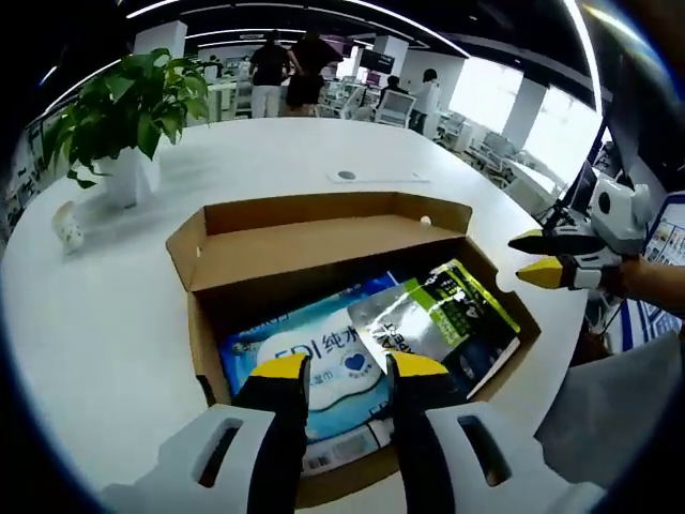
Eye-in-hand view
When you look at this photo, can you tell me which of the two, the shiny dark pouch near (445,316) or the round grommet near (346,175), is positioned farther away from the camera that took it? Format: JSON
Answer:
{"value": "round grommet"}
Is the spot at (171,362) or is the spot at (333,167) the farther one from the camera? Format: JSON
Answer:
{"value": "spot at (333,167)"}
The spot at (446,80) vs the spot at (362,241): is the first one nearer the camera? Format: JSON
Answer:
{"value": false}
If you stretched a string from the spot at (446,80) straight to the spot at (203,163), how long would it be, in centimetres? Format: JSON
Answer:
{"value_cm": 625.7}
